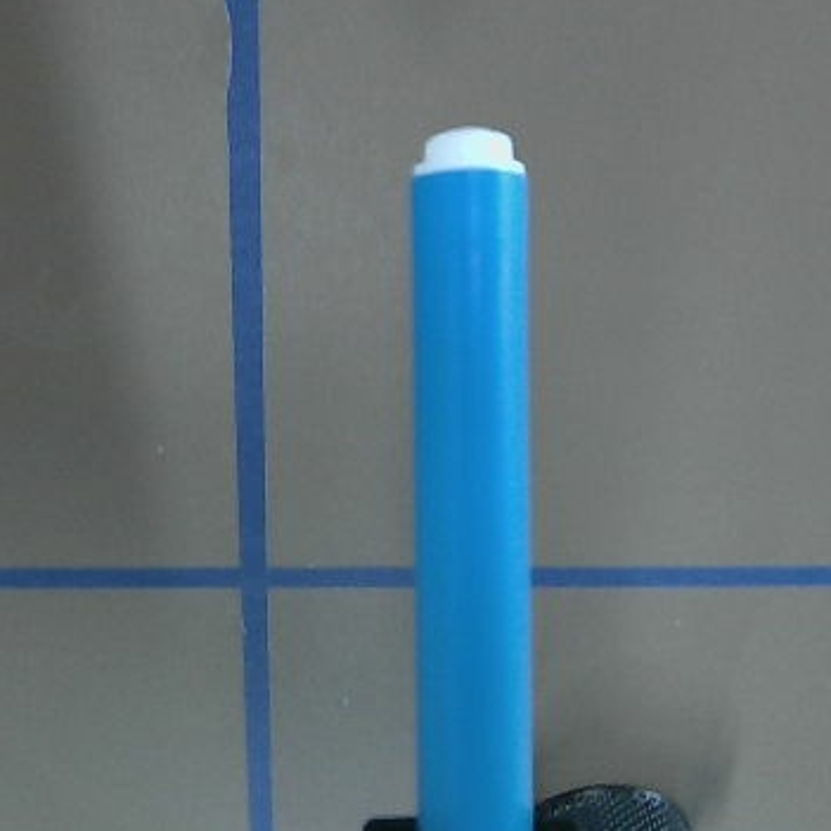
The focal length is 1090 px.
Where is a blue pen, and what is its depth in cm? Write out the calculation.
Pixel: (467, 178)
Endpoints: (418, 494), (527, 493)
Size in the image = sqrt((527 - 418)**2 + (494 - 493)**2) = 109 px
True size ~ 1.3 cm
Distance = focal length * true size / size in the image = 1090 * 1.3 / 109 = 13.0 cm
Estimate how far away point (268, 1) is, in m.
0.317
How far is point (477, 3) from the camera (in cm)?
32.0
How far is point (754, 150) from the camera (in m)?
0.343
